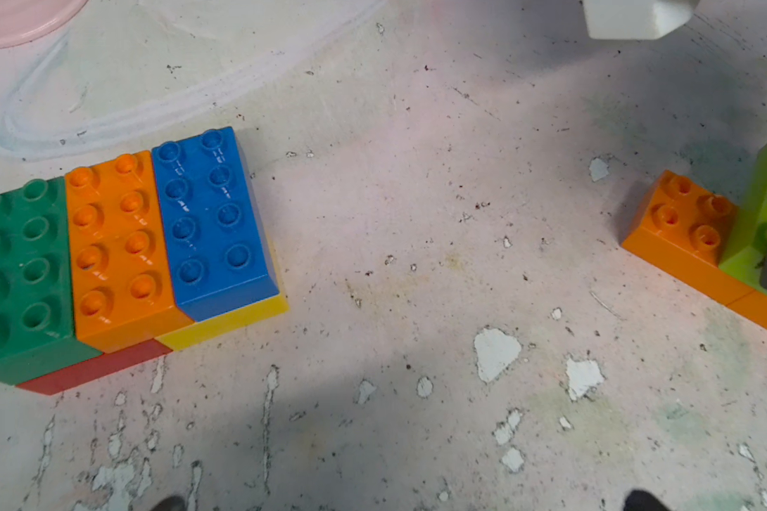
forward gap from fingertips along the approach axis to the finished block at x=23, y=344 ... 5.8 cm
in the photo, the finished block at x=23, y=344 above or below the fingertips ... above
